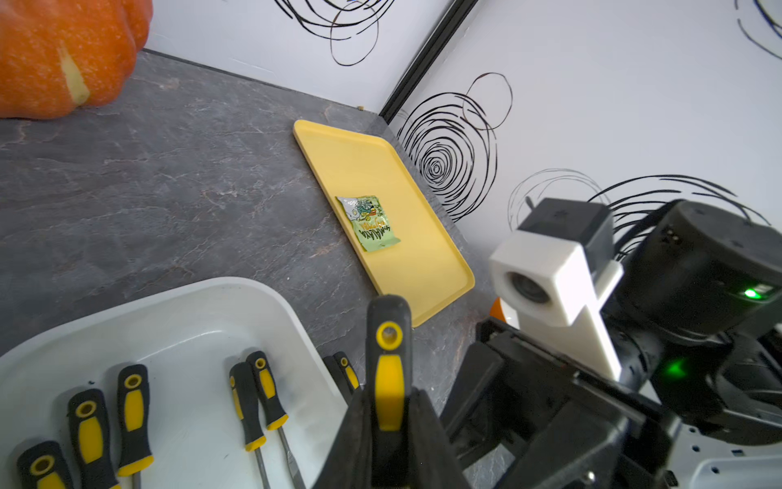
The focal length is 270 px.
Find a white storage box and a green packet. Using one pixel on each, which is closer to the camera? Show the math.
White storage box: pixel (190, 318), depth: about 20.9 cm
Green packet: pixel (372, 223), depth: about 45.8 cm
Depths: 20.9 < 45.8
Closer to the camera: white storage box
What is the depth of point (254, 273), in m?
0.30
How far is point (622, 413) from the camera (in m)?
0.12
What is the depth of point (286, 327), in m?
0.23
